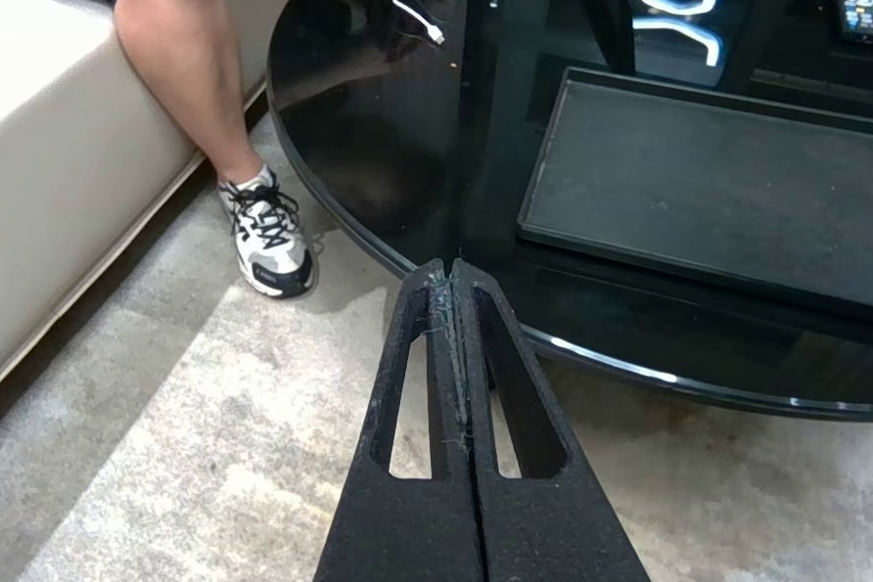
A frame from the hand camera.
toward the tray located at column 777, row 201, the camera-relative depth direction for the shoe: closer
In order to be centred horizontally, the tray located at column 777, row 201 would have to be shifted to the left.
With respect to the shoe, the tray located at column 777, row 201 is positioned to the right in the frame.
